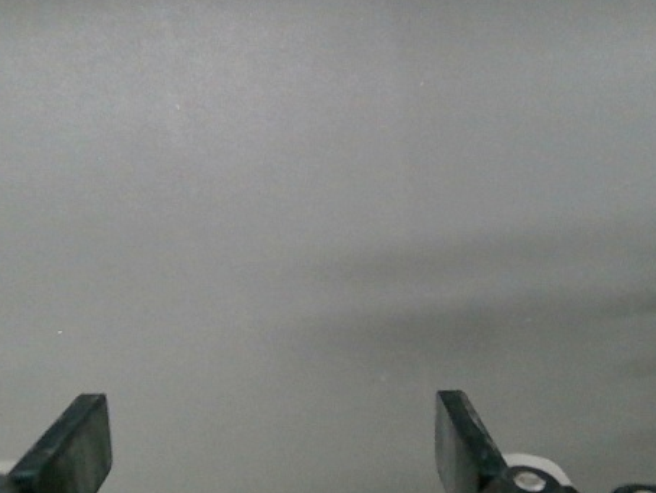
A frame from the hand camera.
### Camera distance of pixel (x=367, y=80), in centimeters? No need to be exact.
About 52 centimeters.

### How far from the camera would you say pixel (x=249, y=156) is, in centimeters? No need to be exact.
Approximately 53 centimeters.

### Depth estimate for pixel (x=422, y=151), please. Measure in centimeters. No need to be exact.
Depth: 53 centimeters.

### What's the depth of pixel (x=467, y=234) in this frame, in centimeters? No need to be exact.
55 centimeters.

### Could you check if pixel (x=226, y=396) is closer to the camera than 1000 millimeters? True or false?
true

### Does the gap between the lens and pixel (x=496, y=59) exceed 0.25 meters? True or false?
true

